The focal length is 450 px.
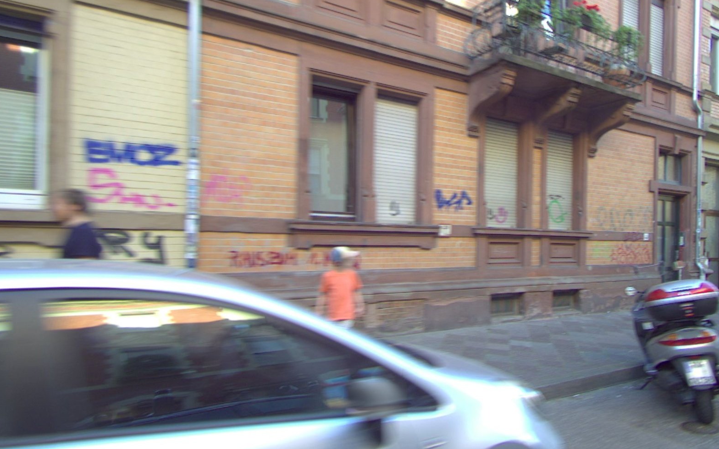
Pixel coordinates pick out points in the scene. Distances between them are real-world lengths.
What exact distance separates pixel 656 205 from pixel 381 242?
7.87m

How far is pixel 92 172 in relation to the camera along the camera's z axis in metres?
4.90

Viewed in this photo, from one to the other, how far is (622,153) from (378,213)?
239 inches

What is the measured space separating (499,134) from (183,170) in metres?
5.24

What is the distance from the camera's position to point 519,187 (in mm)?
7955

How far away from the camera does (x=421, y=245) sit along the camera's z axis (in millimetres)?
6861

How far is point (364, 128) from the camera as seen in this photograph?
6.41 m

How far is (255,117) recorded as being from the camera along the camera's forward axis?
568 centimetres

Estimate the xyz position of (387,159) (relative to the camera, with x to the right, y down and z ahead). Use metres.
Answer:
(0.42, -0.93, 6.75)

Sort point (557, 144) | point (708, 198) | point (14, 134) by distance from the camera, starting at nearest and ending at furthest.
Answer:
point (14, 134)
point (557, 144)
point (708, 198)

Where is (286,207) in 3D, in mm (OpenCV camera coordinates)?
(-928, -207, 5880)

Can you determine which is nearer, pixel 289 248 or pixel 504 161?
pixel 289 248

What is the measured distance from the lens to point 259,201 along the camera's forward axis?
5.71 metres

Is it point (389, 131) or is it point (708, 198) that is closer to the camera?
point (389, 131)

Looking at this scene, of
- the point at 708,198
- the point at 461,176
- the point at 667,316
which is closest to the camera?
the point at 667,316

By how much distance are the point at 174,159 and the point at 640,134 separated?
31.1 feet

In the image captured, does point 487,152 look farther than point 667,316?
Yes

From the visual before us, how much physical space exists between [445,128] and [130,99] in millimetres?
4325

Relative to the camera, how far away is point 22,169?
193 inches

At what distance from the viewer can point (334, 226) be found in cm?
610

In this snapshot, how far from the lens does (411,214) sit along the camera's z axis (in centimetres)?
698

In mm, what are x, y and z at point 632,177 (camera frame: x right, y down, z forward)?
(5903, -970, 9497)

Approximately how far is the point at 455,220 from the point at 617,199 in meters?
4.47
